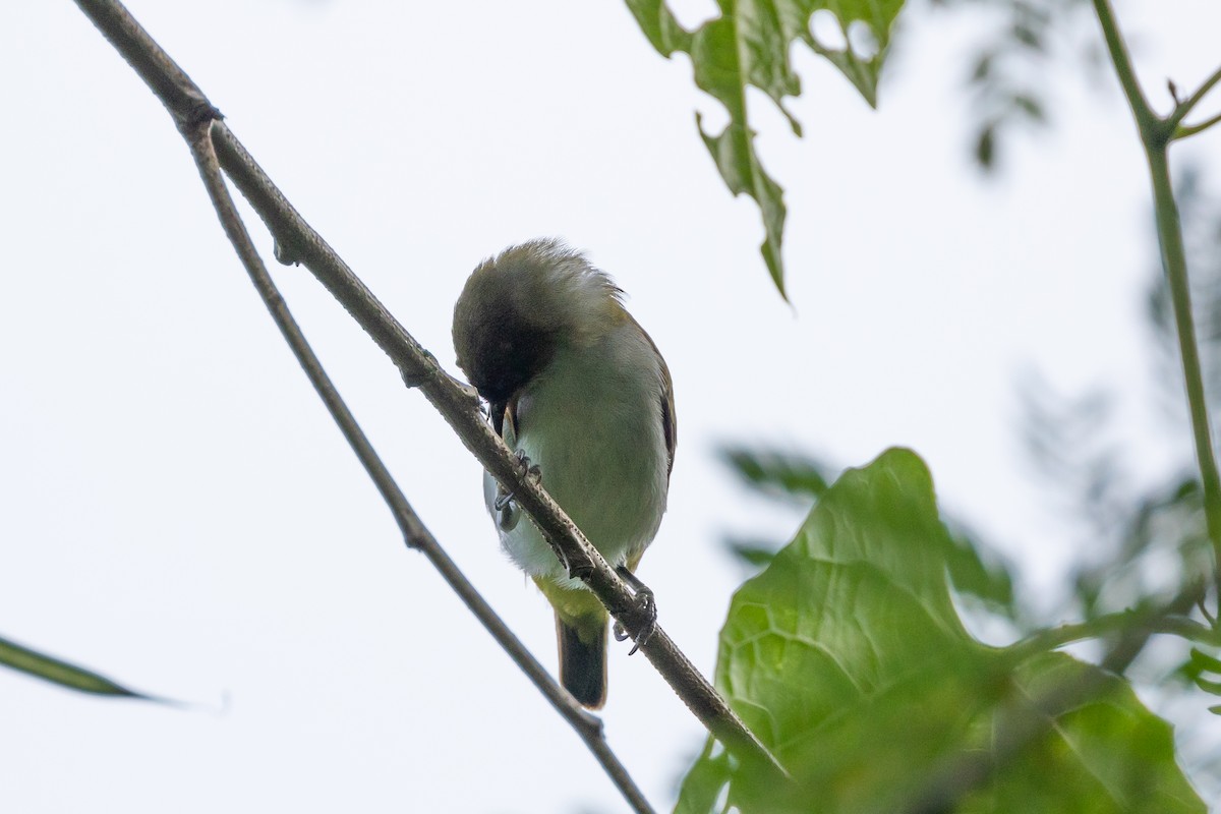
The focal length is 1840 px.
Checking: how far is the bird seen at (570,426) from my camera right now (cm)?

About 36 cm.

